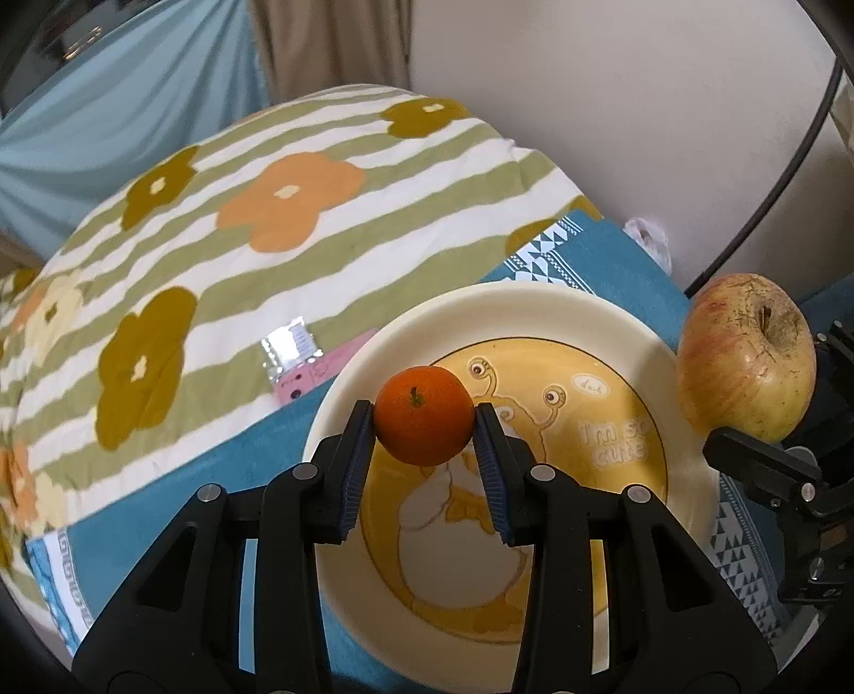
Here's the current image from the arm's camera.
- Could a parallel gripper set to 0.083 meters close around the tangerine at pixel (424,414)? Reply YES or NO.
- YES
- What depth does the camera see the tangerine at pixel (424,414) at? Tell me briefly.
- Along the camera's viewing axis, the tangerine at pixel (424,414) is 103 millimeters out.
